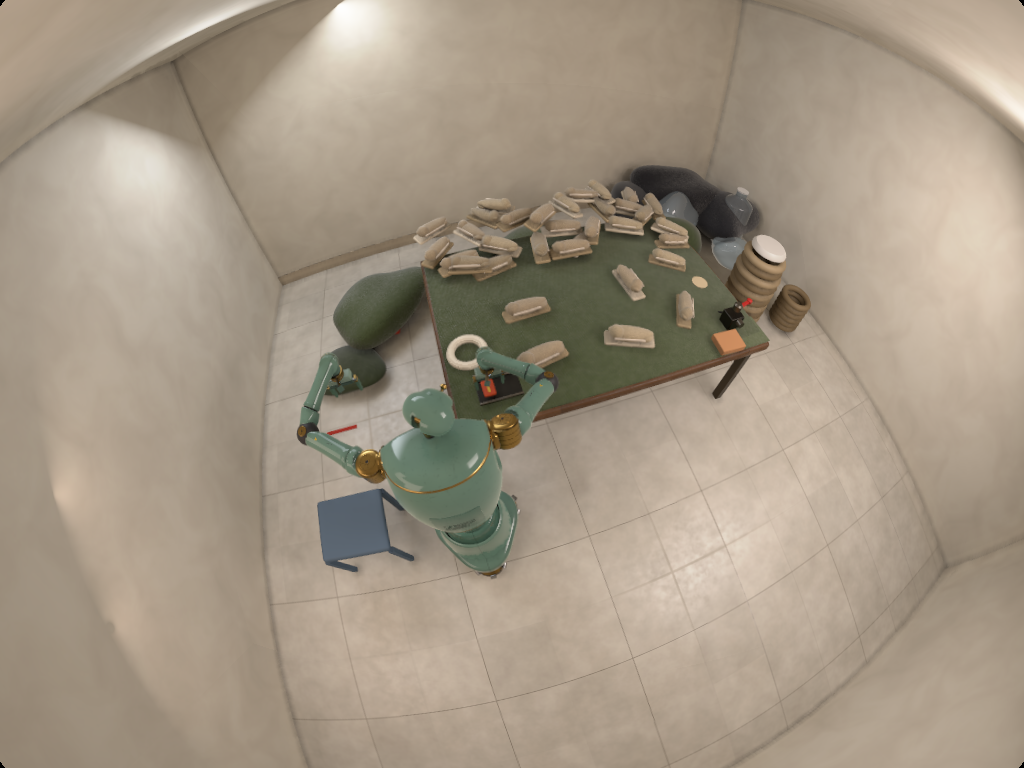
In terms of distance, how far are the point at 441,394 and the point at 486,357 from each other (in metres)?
0.48

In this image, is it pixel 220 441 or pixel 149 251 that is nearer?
pixel 149 251

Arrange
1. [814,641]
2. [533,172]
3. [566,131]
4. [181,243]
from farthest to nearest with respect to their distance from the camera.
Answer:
[533,172] → [566,131] → [181,243] → [814,641]

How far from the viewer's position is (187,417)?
66.87 inches

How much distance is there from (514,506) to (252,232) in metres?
3.43

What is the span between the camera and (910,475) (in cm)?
199.8

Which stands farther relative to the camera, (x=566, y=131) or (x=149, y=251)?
(x=566, y=131)

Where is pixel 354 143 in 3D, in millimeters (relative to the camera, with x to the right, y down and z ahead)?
(-1346, -2055, 2639)

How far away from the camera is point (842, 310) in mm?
2572

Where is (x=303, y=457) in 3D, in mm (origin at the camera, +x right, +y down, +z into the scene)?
(-1515, 534, 2472)

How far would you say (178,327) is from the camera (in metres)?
1.74

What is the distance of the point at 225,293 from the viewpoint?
2369mm

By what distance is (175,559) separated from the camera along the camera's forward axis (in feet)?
4.11

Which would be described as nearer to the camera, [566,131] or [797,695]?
[797,695]

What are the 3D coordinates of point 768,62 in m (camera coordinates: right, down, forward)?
(2.452, -3.073, 2.140)

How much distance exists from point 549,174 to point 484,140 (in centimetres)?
79.2

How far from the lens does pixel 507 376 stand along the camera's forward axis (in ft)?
6.25

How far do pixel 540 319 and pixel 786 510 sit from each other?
6.945 ft

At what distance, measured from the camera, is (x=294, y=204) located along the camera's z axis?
2886 millimetres

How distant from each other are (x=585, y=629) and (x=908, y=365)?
3.24m

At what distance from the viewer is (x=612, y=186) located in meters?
3.75

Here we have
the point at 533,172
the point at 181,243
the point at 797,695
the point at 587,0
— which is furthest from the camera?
the point at 533,172

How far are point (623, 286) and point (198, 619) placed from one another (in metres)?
3.06
